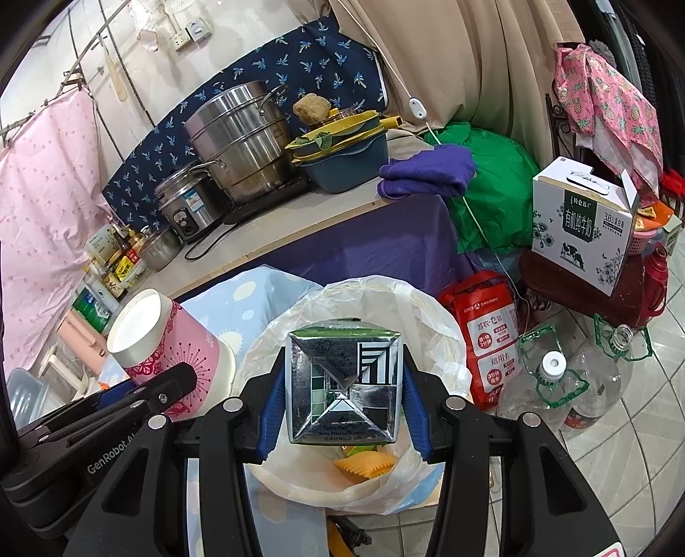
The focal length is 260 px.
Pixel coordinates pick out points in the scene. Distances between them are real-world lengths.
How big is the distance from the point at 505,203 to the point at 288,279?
0.528 meters

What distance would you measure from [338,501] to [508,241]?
673mm

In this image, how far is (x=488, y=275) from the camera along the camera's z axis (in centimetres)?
70.4

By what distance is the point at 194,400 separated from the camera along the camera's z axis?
12.8 centimetres

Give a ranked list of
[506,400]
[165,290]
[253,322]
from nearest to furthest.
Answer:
[253,322] → [506,400] → [165,290]

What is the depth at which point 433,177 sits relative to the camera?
1.350ft

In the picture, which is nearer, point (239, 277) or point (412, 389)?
point (412, 389)

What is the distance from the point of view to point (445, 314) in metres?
0.234

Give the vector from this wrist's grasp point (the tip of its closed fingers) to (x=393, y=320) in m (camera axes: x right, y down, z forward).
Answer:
(0.059, 0.004, 0.195)

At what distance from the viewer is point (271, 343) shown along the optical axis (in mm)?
325

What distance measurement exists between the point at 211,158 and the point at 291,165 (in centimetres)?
22.8

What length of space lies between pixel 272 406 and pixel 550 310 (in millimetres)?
1165

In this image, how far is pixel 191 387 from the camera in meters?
0.123

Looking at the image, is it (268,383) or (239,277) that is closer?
(268,383)

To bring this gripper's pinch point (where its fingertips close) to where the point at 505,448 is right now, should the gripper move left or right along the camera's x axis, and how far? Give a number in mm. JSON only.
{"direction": "right", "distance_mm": 50}

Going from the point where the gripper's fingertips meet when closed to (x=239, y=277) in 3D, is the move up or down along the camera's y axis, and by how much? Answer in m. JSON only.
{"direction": "up", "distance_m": 0.059}

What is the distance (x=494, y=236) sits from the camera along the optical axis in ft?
1.935

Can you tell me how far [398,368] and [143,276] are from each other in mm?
1152

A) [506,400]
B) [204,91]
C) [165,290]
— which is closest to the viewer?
[506,400]

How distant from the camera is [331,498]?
0.501 ft

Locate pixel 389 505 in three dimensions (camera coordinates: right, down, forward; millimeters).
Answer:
(47, 225, 203)

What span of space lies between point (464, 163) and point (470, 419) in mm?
476

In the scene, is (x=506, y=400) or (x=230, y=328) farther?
(x=506, y=400)

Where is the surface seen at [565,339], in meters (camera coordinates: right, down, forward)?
(0.879, 0.207, 0.769)

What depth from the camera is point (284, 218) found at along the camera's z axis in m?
0.602

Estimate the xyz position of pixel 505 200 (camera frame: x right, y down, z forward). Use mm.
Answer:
(380, -207, 519)

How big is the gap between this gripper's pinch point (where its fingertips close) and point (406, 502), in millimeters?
228
